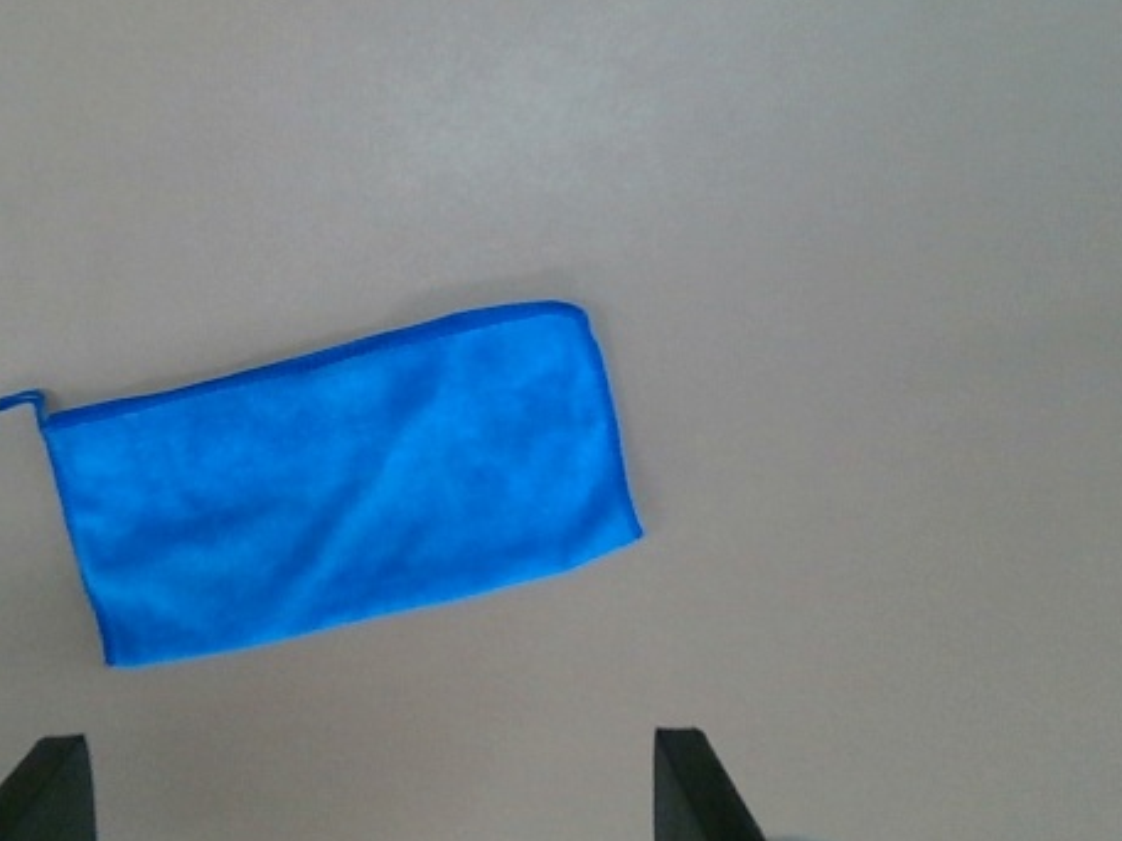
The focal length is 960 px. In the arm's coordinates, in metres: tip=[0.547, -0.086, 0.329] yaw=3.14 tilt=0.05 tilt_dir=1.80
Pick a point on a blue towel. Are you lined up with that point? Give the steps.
Blue towel: pixel (434, 461)
Spot straight below the gripper: (402, 412)
Error right in the image ~ 0.016 m
Error up in the image ~ -0.027 m
Image right, in the arm's axes = (cos(yaw), sin(yaw)) = (cos(3.14), sin(3.14)) = (-1.000, 0.002)
Image up, in the arm's axes = (-sin(yaw), cos(yaw)) = (-0.002, -1.000)
Move = error right * image right + error up * image up = 0.016 * (-1.000, 0.002) + (-0.027) * (-0.002, -1.000) = (-0.016, 0.027) m
New position = tip + move = (0.547, -0.086) + (-0.016, 0.027) = (0.531, -0.059) m
Distance to move = sqrt((-0.016)**2 + 0.027**2) = 0.031 m
Lined up (within 0.02 m)? 0.031 >= 0.02, so no
